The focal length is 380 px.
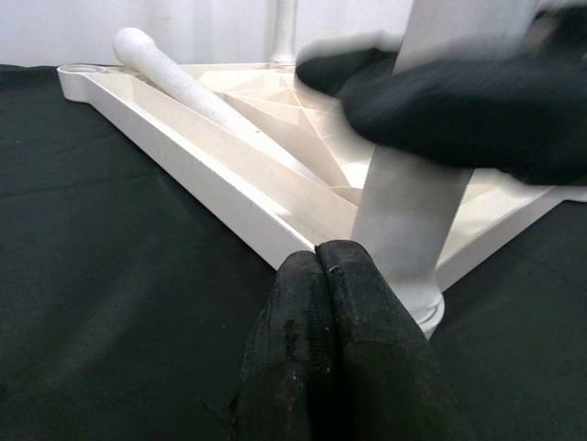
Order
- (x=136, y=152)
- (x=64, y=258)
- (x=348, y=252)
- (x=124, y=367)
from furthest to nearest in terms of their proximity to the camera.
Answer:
(x=136, y=152)
(x=64, y=258)
(x=124, y=367)
(x=348, y=252)

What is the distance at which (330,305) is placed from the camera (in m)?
0.070

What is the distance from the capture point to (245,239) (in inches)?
8.84

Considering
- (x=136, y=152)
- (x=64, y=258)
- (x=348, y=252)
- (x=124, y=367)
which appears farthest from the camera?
(x=136, y=152)

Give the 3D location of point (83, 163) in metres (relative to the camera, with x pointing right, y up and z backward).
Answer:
(-0.174, 0.046, -0.309)

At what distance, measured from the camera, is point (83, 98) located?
0.429m

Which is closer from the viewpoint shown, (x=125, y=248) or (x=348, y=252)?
(x=348, y=252)

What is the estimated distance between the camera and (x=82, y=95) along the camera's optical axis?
0.424 metres

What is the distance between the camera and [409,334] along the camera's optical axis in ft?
0.202

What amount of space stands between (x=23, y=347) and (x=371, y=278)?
16.6 cm

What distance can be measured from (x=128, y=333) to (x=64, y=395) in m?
0.035

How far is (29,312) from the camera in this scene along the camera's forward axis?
17.9 centimetres

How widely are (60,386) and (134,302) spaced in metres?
0.050

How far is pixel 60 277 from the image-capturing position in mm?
201

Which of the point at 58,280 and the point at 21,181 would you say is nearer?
the point at 58,280

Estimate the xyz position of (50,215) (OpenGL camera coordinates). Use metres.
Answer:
(-0.160, 0.002, -0.246)

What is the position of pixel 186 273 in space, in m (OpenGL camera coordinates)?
(-0.062, -0.030, -0.213)

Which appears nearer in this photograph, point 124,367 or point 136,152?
point 124,367

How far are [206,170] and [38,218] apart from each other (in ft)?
0.368

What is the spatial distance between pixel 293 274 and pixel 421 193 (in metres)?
0.075

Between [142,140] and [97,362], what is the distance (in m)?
0.208

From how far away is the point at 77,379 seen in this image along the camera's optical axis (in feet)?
0.505

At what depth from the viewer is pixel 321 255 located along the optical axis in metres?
0.088
